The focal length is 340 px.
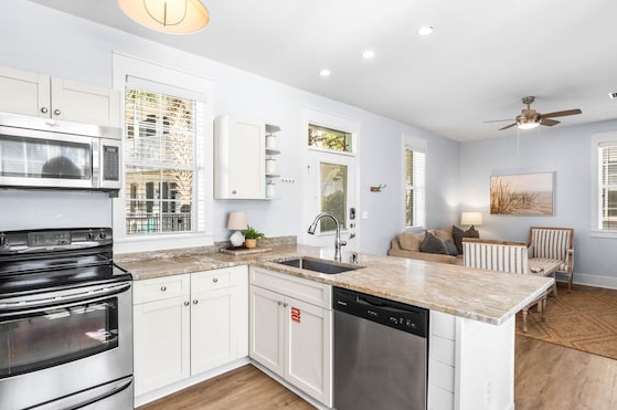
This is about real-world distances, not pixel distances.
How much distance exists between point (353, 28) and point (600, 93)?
11.8 feet

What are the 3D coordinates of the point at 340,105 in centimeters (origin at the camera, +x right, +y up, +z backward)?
(44, 134, -463)

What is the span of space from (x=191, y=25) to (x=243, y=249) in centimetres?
201

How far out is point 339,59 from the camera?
3271mm

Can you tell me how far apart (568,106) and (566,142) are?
145cm

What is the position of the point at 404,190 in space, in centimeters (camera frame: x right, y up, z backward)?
(161, 24, -569)

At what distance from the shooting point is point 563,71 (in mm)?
3528

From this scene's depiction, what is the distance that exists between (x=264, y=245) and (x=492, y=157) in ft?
17.8

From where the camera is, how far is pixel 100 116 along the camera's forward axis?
7.73 feet

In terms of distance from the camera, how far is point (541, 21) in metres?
2.59

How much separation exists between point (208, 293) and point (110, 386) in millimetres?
798

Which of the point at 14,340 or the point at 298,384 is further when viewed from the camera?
the point at 298,384

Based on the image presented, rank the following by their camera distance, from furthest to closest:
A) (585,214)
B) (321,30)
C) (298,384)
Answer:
(585,214) → (321,30) → (298,384)

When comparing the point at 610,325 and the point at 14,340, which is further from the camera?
the point at 610,325

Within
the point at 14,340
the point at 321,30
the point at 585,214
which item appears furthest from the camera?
the point at 585,214

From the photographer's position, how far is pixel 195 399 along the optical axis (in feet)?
7.72

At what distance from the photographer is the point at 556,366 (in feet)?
9.33

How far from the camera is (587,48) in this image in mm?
3020

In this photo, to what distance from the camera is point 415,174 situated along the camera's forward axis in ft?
20.0

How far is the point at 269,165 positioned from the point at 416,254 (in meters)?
2.81

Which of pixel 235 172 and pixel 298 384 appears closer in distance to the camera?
pixel 298 384

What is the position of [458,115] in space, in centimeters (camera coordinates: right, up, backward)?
(230, 137, -523)

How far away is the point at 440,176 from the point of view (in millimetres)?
6674
